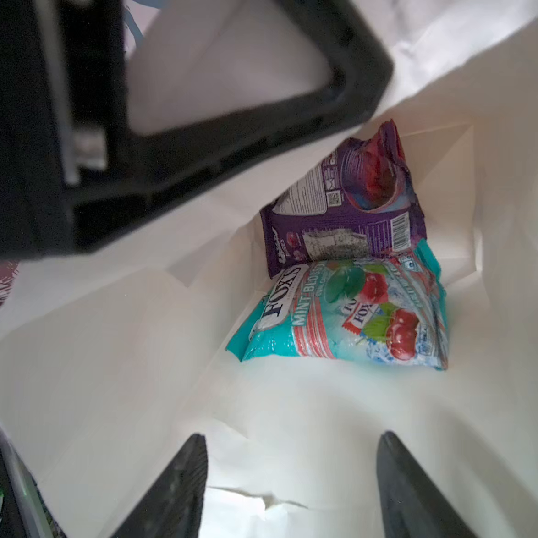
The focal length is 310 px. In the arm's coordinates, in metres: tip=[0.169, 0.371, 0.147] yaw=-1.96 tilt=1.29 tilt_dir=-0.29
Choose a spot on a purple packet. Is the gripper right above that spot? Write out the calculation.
Purple packet: at (349, 210)
Where the gripper would land: (360, 528)
Error right in the image ≈ 0.035 m (as if seen from straight overhead; perspective puts the point's pixel left of the landing spot)
Error up in the image ≈ 0.215 m
Image right, in the arm's axes = (cos(yaw), sin(yaw)) = (cos(-1.96), sin(-1.96)) = (-0.379, -0.925)
Image up, in the arm's axes = (-sin(yaw), cos(yaw)) = (0.925, -0.379)
Move = error right × image right + error up × image up = 0.035 × (-0.379, -0.925) + 0.215 × (0.925, -0.379) = (0.186, -0.114) m
Target = tip + move = (0.169, 0.371) + (0.186, -0.114) = (0.355, 0.257) m
Length of the move = √(0.186² + (-0.114)²) = 0.218 m
Lined up (within 0.02 m)? 0.218 ≥ 0.02, so no
